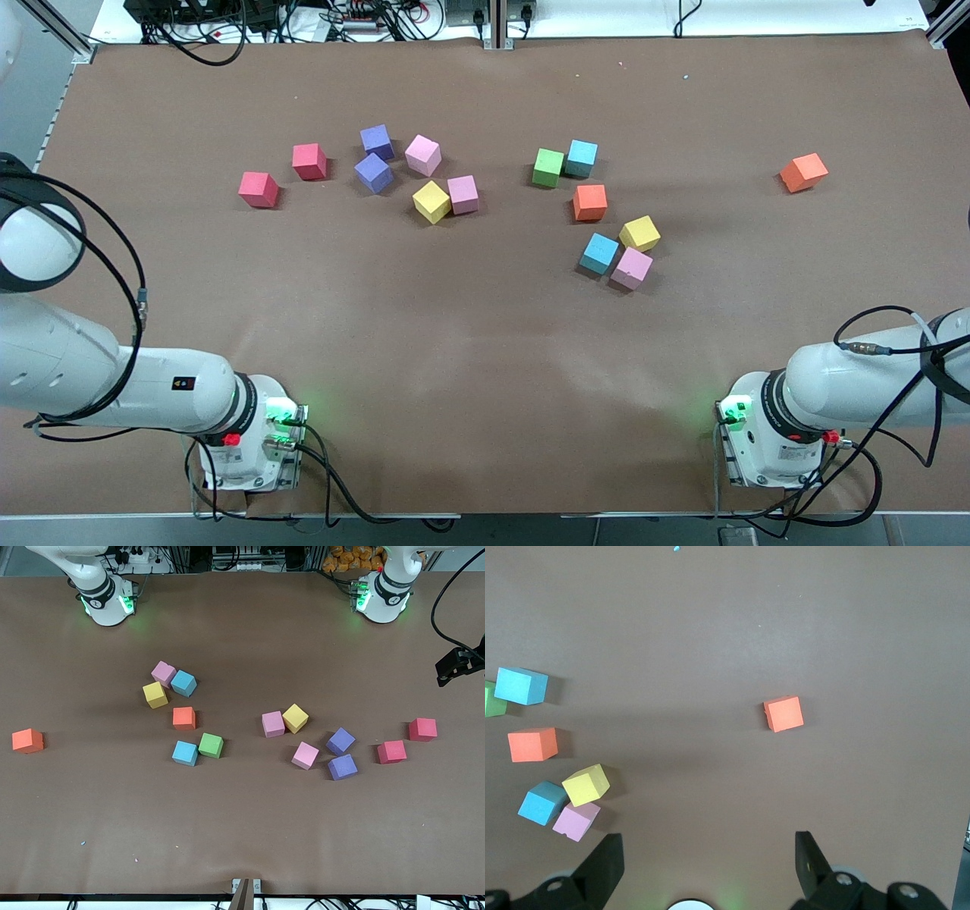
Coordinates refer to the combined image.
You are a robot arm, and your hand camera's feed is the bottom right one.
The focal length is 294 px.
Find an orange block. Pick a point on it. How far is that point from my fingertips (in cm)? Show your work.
Where the fingertips would meet: at (709, 835), depth ≈ 16.4 cm
Orange block: at (783, 713), depth ≈ 58.5 cm
Forward = object depth − fingertip depth = 58.5 − 16.4 = 42.1 cm
Right of the fingertips ≈ 11.8 cm
Down from the fingertips ≈ -9.2 cm
Distance = √(forward² + right² + down²) = √(42.1² + 11.8² + (-9.2)²) = 44.7 cm
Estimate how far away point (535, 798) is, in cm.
59.9
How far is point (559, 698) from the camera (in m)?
0.623
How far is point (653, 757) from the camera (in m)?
0.654
